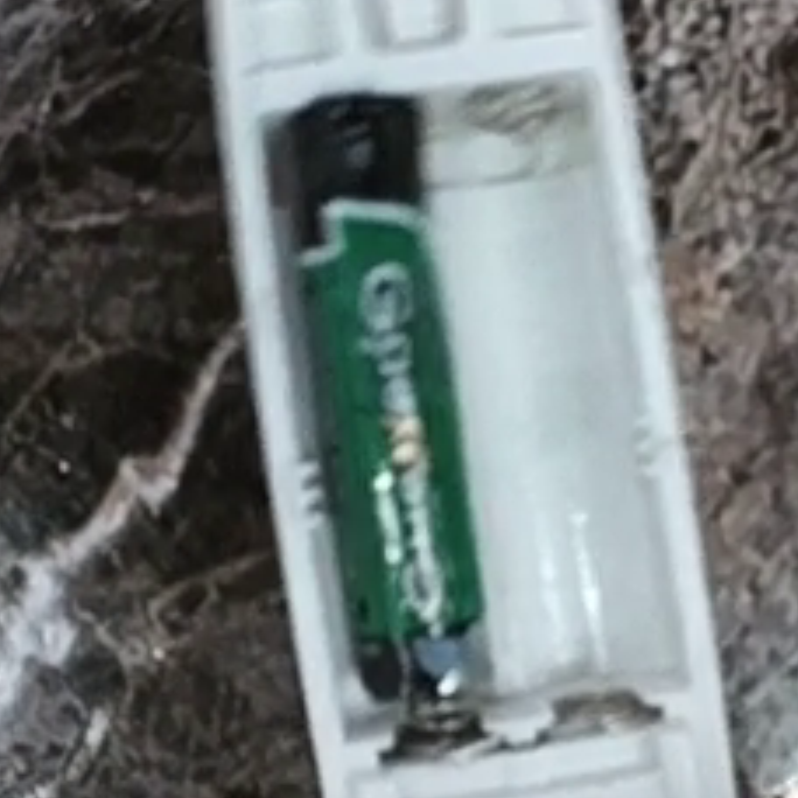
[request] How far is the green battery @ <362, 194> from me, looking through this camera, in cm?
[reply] That's 8.2cm.
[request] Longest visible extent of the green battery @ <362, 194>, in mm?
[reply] I make the green battery @ <362, 194> about 43mm.
